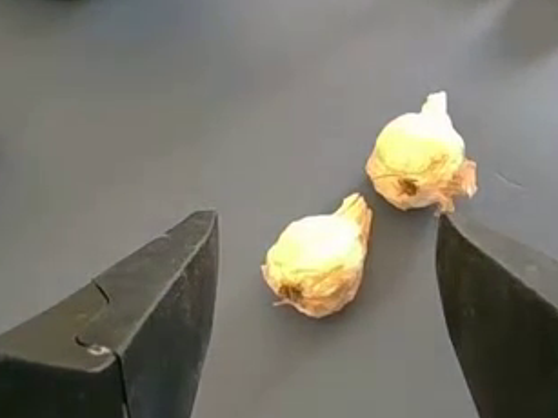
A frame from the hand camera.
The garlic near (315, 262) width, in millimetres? 41 mm
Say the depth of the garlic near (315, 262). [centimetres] 22.4 cm
